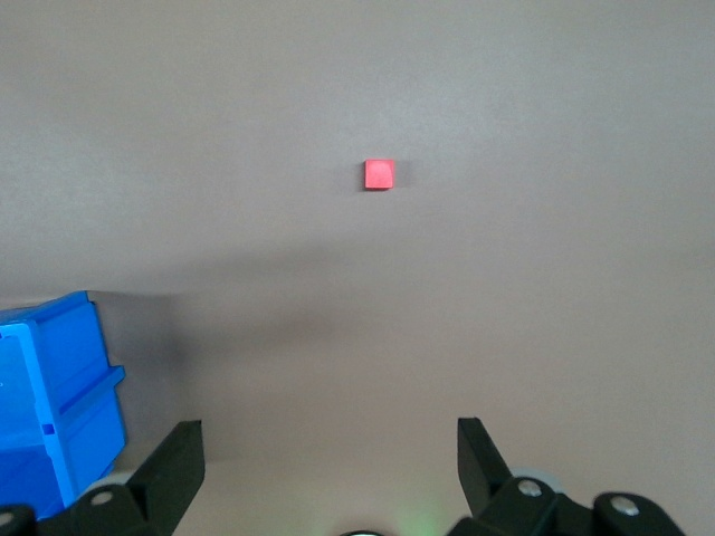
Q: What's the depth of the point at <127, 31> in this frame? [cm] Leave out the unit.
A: 53.2
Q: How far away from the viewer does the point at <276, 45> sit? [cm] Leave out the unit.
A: 53.9
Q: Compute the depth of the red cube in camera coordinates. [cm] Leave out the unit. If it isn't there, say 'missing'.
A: 54.1
